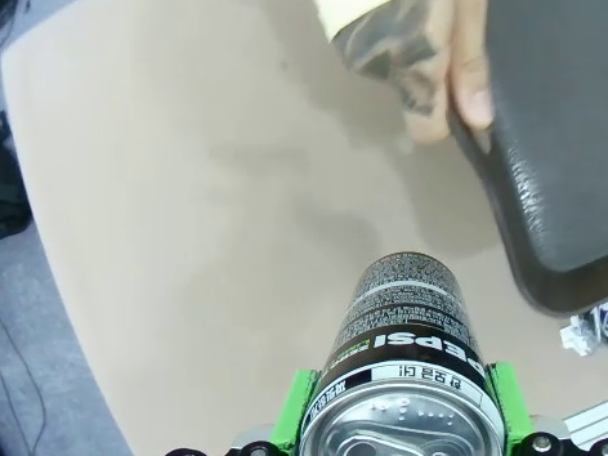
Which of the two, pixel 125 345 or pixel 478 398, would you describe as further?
pixel 125 345

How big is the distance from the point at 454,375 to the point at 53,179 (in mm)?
472

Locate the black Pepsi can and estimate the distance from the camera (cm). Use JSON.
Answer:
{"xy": [402, 387], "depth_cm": 10.2}

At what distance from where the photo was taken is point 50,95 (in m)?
0.442

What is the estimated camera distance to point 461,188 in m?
0.402

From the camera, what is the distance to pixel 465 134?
0.763ft

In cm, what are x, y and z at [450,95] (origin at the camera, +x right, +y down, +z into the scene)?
(7.2, -6.6, 21.8)

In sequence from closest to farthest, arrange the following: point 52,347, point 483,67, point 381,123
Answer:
point 483,67 < point 381,123 < point 52,347

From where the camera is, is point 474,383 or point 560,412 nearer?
point 474,383

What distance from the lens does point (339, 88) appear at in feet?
1.326

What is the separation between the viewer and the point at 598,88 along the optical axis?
24.5cm

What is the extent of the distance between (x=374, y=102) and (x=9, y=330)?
1.713 meters

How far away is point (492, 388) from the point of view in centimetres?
11.3

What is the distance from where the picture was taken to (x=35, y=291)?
4.849 ft

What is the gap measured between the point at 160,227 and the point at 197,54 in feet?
0.557

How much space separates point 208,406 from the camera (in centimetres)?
46.5

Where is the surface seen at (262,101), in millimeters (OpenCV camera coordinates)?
(-39, -116, 415)

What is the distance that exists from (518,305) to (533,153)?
0.203 metres
